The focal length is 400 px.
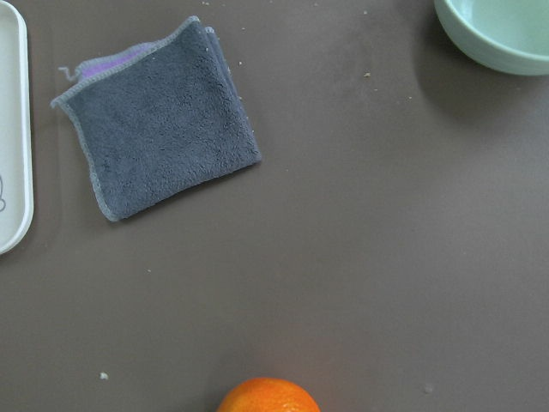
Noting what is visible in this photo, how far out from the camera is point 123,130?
0.300 meters

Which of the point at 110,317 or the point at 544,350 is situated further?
the point at 110,317

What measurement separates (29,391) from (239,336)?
0.528 ft

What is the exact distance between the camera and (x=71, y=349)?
11.31 inches

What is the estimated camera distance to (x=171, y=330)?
280mm

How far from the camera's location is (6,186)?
1.030 feet

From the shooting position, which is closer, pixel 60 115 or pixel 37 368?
pixel 37 368

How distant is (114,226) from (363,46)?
0.231 metres

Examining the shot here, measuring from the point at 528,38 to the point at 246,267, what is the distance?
257mm

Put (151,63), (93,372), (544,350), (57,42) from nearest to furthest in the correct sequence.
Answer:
(544,350)
(93,372)
(151,63)
(57,42)

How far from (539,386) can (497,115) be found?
17.8 centimetres

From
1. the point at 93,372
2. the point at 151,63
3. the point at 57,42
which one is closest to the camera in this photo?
the point at 93,372

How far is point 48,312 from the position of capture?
29.4 cm

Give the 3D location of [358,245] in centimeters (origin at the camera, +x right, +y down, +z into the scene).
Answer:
(5.8, 2.8, 27.3)

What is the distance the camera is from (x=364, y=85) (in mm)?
291

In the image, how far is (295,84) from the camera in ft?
0.979

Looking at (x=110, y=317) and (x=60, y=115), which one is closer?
(x=110, y=317)

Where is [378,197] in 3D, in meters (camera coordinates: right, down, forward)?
(0.073, -0.005, 0.276)

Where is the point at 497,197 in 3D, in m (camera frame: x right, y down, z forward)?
(0.150, -0.005, 0.266)

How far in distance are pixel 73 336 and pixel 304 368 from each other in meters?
0.170

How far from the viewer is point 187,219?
292 millimetres

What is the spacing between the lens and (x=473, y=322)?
25.5 centimetres

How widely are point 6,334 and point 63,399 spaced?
67 mm
